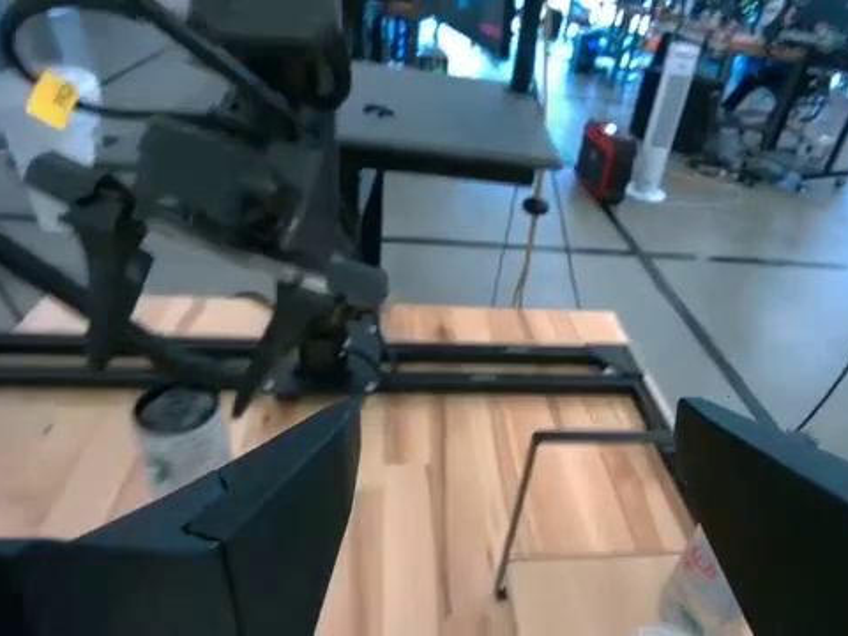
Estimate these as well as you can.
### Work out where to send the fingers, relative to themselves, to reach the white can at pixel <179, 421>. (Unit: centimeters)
You'd move 20.1 cm left, 13.6 cm down and 23.0 cm forward.

